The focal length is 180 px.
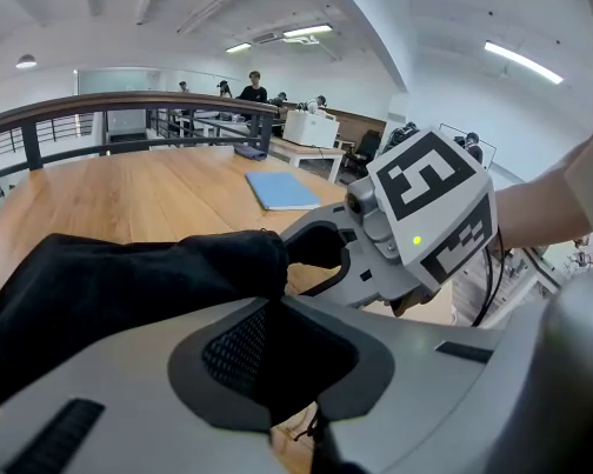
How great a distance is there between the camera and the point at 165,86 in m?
2.99

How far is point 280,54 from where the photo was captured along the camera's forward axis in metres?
3.52

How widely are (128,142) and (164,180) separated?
0.48 metres

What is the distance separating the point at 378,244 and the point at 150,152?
2.563 feet

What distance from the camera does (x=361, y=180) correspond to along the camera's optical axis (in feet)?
0.47

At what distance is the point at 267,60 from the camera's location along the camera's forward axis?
3.81 metres

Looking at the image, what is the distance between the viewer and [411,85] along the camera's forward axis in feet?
8.41

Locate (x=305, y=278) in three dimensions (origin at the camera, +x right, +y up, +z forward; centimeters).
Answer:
(1.3, -5.9, 25.9)

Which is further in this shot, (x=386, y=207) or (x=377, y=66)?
(x=377, y=66)

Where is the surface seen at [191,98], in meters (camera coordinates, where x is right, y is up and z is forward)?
(-0.468, 0.628, 0.572)

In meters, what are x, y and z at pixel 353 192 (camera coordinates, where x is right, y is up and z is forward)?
(0.047, 0.035, 0.140)

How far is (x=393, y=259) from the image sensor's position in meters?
0.12

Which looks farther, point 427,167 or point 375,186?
point 375,186

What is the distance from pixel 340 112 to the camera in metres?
3.73

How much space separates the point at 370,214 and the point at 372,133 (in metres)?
4.46

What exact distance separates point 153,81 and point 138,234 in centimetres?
615.3

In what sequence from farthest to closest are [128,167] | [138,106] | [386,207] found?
[138,106]
[128,167]
[386,207]

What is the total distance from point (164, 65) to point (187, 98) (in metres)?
5.30

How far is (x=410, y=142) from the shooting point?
118mm

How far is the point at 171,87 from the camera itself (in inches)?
123.27

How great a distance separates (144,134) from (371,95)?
20.155ft

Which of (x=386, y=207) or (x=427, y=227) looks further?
(x=386, y=207)

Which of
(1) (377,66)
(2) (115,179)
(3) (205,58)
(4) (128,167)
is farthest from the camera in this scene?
(3) (205,58)
